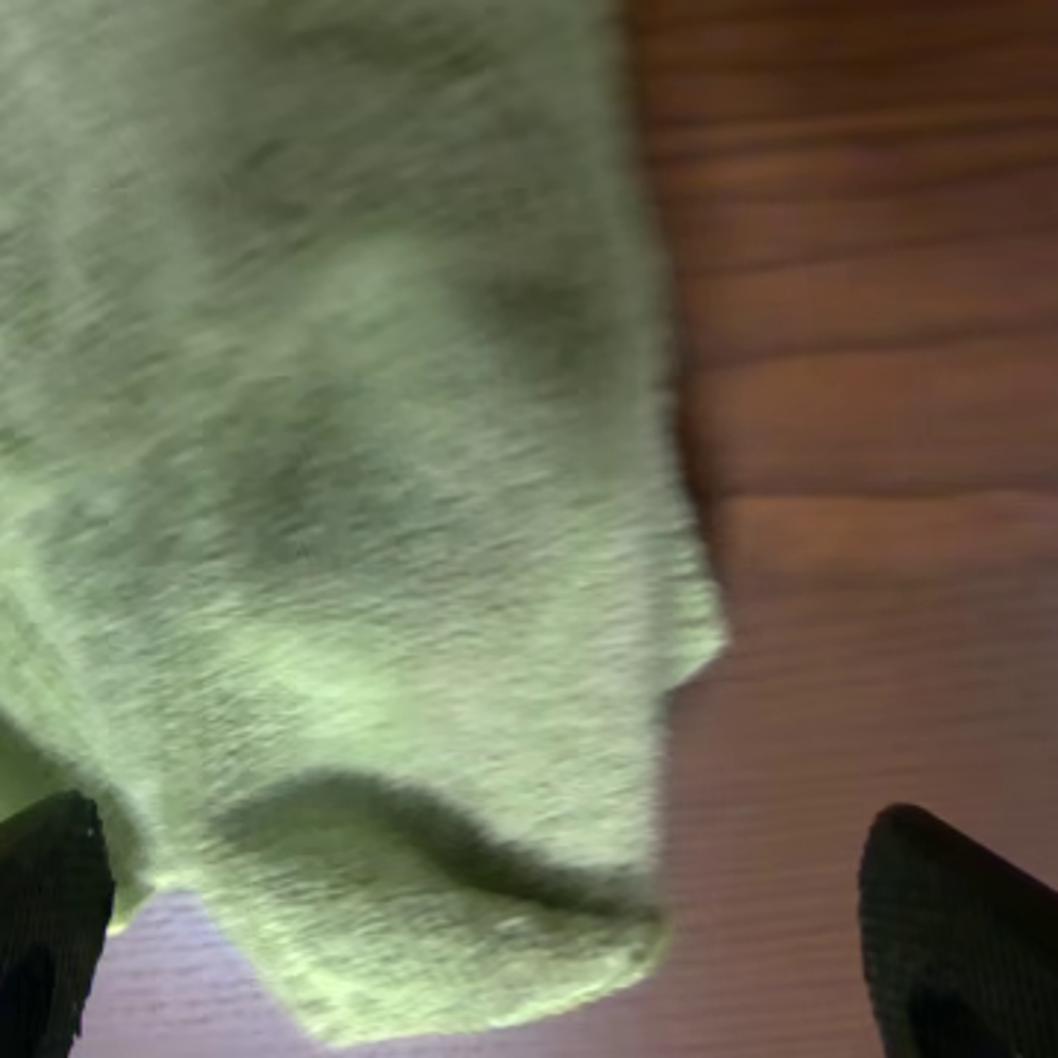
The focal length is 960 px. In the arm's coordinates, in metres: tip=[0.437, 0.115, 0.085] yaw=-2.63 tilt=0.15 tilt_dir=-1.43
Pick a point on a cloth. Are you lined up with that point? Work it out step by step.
Cloth: pixel (180, 236)
Going straight down, the gripper lands at: (463, 714)
Error right in the picture ≈ -0.032 m
Error up in the picture ≈ 0.062 m
Picture right, in the arm's axes = (cos(yaw), sin(yaw)) = (cos(-2.63), sin(-2.63)) = (-0.872, -0.490)
Picture up, in the arm's axes = (-sin(yaw), cos(yaw)) = (0.490, -0.872)
Move = error right × picture right + error up × picture up = -0.032 × (-0.872, -0.490) + 0.062 × (0.490, -0.872) = (0.058, -0.038) m
Target = tip + move = (0.437, 0.115) + (0.058, -0.038) = (0.495, 0.077) m
Distance to move = √(0.058² + (-0.038)²) = 0.069 m
Lined up (within 0.02 m)? 0.069 ≥ 0.02, so no
